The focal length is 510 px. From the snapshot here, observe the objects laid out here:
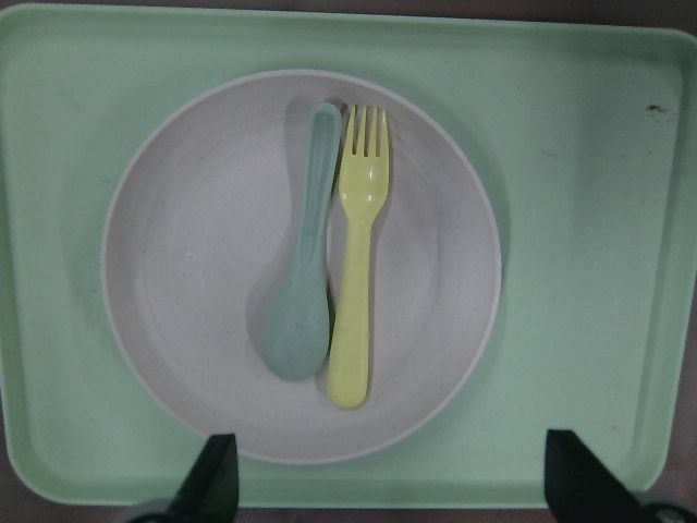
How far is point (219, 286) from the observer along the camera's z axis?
27.5cm

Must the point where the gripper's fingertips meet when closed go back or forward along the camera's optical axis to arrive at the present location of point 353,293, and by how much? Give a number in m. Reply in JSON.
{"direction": "forward", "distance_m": 0.110}

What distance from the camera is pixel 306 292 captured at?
274 millimetres

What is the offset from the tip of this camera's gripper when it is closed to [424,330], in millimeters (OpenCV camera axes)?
(30, -20, 125)

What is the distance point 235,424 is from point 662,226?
264 millimetres

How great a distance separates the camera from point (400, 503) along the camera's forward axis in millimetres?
304

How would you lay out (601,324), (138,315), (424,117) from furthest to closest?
(601,324)
(138,315)
(424,117)

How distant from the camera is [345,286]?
0.270 m

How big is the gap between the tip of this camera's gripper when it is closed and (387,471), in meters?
0.156

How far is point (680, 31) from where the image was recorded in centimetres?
25.5

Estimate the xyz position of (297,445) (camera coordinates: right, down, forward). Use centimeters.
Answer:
(-3.0, 10.5, 29.2)

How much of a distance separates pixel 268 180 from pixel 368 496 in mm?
195

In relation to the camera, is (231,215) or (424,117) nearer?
(424,117)

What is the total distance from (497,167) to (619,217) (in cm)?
7.5

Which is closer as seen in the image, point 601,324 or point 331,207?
point 331,207

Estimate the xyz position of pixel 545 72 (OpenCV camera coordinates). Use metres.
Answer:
(0.101, -0.099, 0.262)

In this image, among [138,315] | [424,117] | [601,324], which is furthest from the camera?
[601,324]

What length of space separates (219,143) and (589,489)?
218 millimetres

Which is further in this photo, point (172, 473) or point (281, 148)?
point (172, 473)

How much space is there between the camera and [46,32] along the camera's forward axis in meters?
0.248

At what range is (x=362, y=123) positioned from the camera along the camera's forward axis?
254 millimetres

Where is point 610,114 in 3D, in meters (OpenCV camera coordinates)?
(0.138, -0.079, 0.268)

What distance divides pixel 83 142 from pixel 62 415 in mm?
153

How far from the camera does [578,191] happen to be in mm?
275

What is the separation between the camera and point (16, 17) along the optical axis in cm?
24.5

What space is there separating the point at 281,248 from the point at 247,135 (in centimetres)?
6.1

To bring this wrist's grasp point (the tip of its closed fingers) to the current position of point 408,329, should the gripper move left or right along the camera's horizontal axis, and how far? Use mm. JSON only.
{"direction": "right", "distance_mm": 21}
